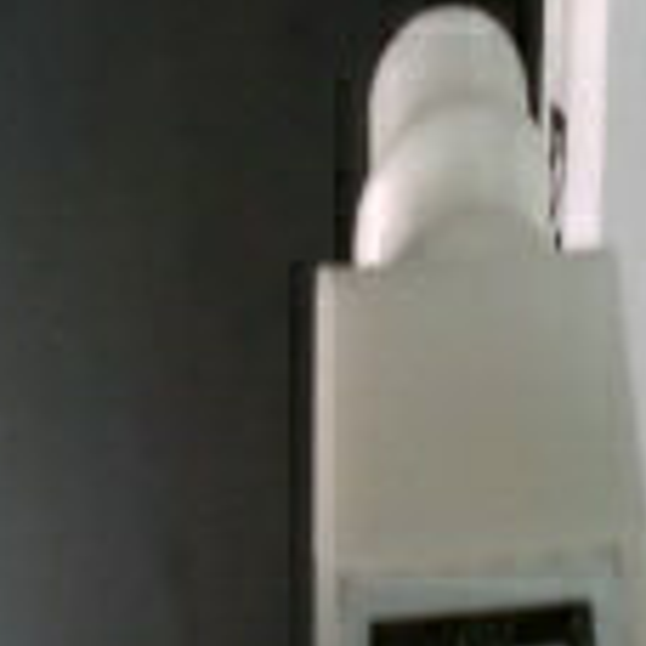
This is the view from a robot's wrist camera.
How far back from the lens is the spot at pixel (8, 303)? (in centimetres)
I'd estimate 20.0 centimetres.
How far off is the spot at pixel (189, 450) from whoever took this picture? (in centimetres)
Depth: 20.0 centimetres.
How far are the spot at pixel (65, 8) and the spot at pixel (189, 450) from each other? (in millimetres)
About 56 millimetres apart.
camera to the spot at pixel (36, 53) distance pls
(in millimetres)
That's 193 millimetres.
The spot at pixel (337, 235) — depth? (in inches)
The spot at pixel (337, 235) sits about 7.5 inches away.
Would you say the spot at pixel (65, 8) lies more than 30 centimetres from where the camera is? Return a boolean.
False
